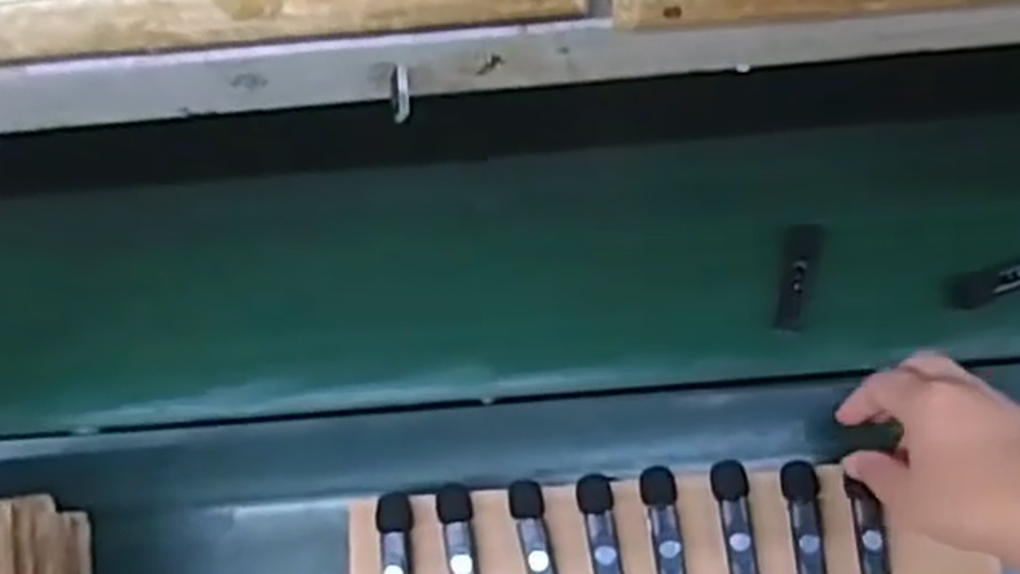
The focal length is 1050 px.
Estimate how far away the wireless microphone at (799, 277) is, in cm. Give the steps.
Edge pixels: (805, 223), (786, 330)
True size across the view ≈ 6.6 cm
Size in pixels = √((805 − 786)² + (330 − 223)²) = 109 px
Distance from the camera = focal length × true size ÷ size in pixels = 1050 × 6.6 ÷ 109 = 63.6 cm
